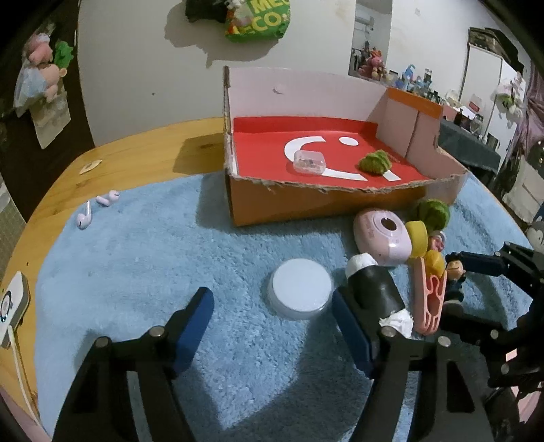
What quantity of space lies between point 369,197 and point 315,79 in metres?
0.24

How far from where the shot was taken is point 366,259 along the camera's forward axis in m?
0.12

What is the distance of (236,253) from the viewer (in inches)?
5.72

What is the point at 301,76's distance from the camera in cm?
24.4

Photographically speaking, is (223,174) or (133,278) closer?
(133,278)

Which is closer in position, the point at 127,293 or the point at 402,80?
the point at 127,293

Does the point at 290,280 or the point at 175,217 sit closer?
the point at 290,280

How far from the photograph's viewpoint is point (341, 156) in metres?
0.26

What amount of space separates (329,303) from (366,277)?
0.03 m

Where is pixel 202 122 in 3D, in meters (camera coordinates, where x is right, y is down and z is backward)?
(-0.147, -0.239, -0.374)

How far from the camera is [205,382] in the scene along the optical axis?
86 mm

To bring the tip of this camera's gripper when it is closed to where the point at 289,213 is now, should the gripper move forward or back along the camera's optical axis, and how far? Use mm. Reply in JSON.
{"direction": "forward", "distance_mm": 21}

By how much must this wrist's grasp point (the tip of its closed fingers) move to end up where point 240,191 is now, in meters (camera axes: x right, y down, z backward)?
(-0.021, -0.064, -0.002)

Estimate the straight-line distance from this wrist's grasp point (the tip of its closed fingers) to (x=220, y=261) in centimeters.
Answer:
4.1

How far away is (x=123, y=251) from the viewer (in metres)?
0.14

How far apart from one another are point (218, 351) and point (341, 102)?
36.8 centimetres

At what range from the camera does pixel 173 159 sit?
256mm

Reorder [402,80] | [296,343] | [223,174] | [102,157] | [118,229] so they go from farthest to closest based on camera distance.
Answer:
[402,80] > [102,157] > [223,174] > [118,229] > [296,343]

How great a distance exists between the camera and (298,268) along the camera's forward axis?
12.6cm

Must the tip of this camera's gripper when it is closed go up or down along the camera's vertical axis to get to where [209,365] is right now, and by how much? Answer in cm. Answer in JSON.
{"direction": "down", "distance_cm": 3.5}

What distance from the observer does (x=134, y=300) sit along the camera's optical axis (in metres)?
0.11

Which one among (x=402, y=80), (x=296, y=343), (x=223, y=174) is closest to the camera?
(x=296, y=343)

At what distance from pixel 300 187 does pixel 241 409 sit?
0.13 meters

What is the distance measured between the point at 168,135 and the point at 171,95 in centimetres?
97.9

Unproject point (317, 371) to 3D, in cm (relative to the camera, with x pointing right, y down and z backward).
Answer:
(2.4, 7.3, -9.3)

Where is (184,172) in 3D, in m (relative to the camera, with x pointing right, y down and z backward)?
(-0.108, -0.077, -0.229)

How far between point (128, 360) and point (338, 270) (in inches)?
5.27
